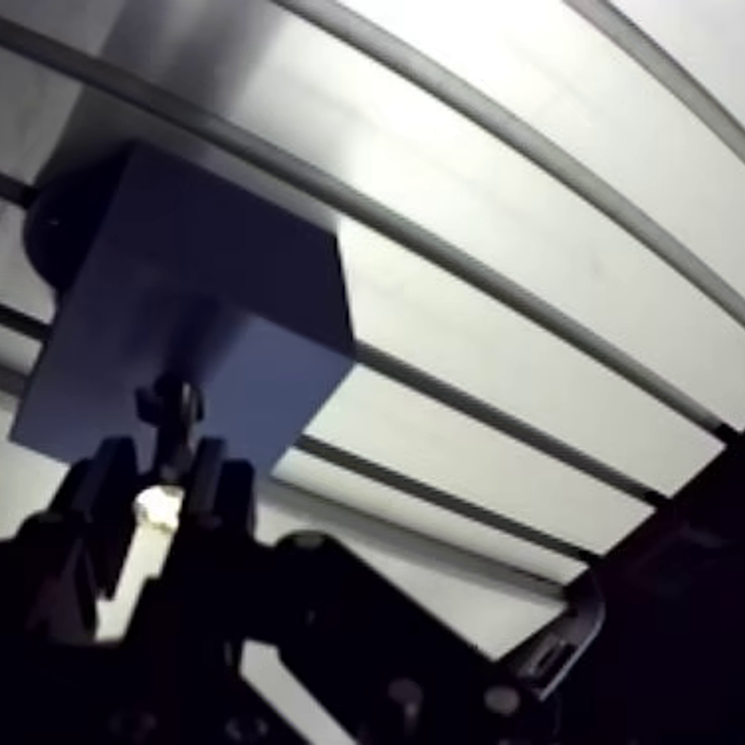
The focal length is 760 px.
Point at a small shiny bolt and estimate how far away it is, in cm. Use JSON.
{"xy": [500, 696], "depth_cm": 9.4}
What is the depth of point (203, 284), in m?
0.185
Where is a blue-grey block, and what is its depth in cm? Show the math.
Location: (191, 272)
Endpoints: (59, 300), (350, 320)
Apparent size = sqrt((350 - 59)^2 + (320 - 300)^2) = 292 px
True size: about 7.8 cm
Depth = focal length * true size / apparent size = 760 * 7.8 / 292 = 20.3 cm
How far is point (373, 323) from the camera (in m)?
0.275
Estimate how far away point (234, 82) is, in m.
0.216
